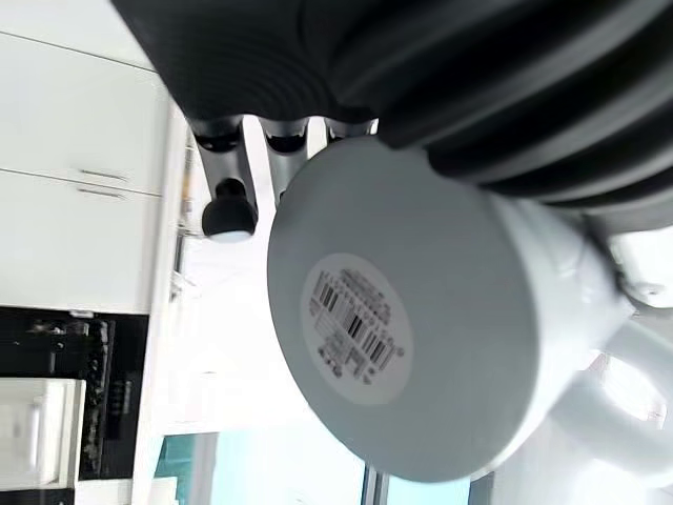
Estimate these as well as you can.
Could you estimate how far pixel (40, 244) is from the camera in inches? 37.0 inches
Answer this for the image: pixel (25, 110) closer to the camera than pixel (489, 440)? No
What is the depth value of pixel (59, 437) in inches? 31.9 inches
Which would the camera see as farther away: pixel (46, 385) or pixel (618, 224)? Pixel (46, 385)
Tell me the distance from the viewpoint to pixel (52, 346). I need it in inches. 38.0 inches
